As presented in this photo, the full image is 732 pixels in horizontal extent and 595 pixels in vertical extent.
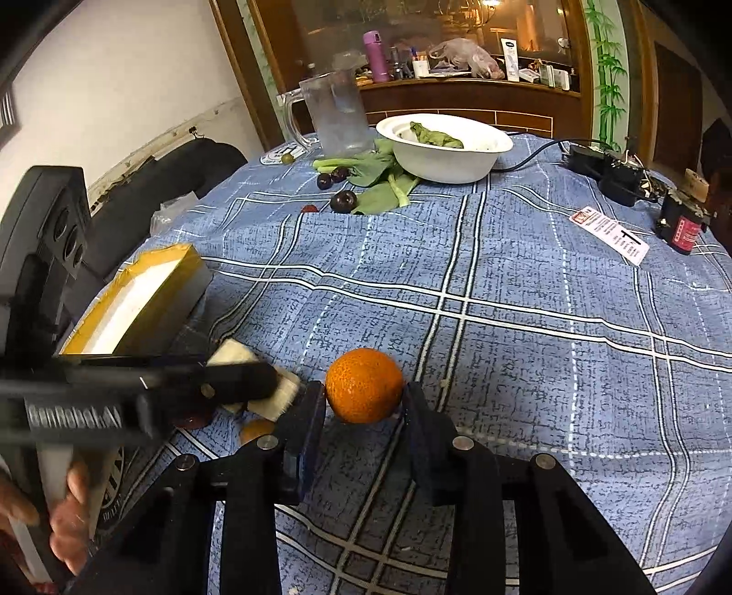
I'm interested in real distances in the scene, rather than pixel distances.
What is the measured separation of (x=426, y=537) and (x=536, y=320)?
133 millimetres

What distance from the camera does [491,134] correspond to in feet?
0.84

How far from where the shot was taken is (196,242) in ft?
1.01

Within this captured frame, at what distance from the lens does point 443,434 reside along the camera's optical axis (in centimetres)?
8.5

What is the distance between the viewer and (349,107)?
310mm

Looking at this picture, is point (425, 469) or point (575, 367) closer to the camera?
point (425, 469)

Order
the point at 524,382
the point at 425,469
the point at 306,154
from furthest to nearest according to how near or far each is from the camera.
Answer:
1. the point at 306,154
2. the point at 524,382
3. the point at 425,469

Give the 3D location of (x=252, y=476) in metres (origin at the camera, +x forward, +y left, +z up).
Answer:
(0.063, 0.030, -0.043)

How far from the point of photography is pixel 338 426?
0.13m

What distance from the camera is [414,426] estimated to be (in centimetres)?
9.3

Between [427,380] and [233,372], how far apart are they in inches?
3.74

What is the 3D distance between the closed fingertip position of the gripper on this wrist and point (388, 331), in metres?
0.05

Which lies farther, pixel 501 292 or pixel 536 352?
pixel 501 292

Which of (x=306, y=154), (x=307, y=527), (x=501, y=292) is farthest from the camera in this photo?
(x=306, y=154)

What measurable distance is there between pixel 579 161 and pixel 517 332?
1.015ft

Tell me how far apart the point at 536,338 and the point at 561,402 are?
0.135ft

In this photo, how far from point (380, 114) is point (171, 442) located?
1116mm

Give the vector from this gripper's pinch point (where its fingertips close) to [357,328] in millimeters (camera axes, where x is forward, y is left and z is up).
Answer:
(42, 4, 29)

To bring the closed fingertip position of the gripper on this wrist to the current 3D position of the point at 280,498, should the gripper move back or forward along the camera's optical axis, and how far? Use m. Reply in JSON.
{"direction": "back", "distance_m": 0.064}

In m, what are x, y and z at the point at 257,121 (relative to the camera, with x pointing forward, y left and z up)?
(1.163, 0.560, 1.044)

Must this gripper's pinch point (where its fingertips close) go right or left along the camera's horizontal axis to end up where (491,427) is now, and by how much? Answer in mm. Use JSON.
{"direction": "right", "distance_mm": 61}

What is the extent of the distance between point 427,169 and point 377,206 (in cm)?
6.6

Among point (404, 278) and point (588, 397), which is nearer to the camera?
point (588, 397)

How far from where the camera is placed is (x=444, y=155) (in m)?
0.22

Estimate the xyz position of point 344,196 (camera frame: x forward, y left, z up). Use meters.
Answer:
(0.264, 0.017, 0.120)

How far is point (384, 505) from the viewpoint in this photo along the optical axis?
10.4 cm

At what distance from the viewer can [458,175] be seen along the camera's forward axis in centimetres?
24.6
